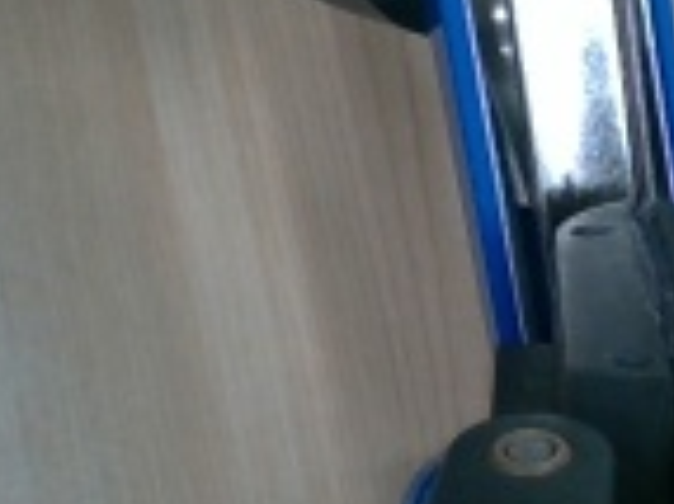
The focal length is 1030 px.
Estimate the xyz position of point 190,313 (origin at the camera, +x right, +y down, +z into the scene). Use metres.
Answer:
(-0.020, 0.009, 0.158)

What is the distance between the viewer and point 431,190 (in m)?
0.163

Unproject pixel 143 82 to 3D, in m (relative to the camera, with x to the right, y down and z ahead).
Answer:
(-0.029, -0.027, 0.172)

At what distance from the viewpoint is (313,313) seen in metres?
0.157

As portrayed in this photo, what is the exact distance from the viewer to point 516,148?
0.094 metres

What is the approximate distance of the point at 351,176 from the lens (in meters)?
0.164

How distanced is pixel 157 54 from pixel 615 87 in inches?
3.84

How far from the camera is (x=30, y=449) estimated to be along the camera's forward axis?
0.152 metres

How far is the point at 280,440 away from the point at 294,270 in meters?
0.026

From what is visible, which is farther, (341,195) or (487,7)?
(341,195)

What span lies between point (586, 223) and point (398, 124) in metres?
0.078

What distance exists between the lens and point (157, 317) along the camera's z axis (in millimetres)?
158

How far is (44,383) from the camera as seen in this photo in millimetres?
155

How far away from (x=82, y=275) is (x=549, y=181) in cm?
8.7

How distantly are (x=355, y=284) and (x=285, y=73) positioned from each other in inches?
1.51

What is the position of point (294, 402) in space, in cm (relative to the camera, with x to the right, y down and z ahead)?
(-0.5, 2.2, 15.2)

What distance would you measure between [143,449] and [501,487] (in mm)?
94

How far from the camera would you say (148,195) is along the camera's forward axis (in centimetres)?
16.5

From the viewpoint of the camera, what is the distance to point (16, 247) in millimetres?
163

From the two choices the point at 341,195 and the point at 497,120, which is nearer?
the point at 497,120
